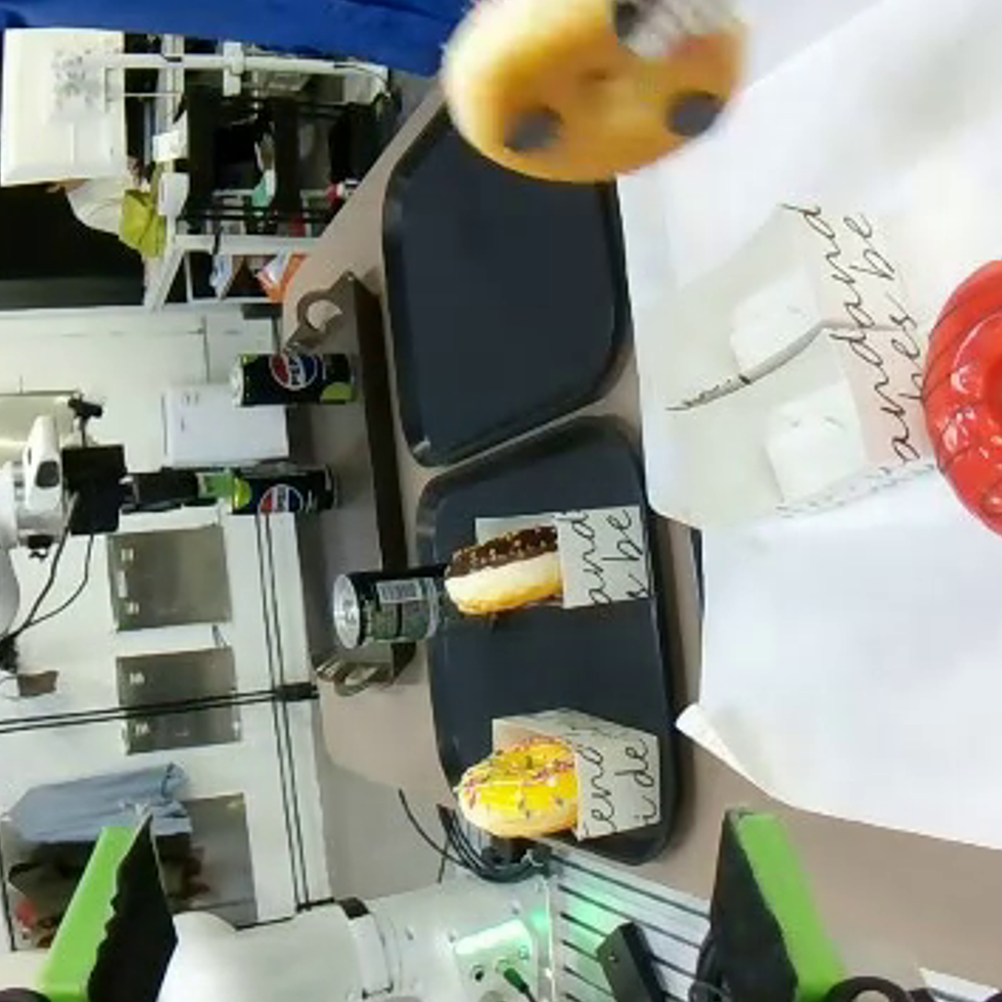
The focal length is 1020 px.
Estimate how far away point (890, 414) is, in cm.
35.6
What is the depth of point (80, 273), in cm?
451.0
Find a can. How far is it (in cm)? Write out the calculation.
Location: (264, 377)
Edges: (232, 379), (351, 375)
Apparent size = sqrt((351 - 232)^2 + (379 - 375)^2) = 119 px
Actual size ≈ 11.6 cm
Distance = focal length * actual size / apparent size = 1020 * 11.6 / 119 = 99.4 cm
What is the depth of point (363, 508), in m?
1.004
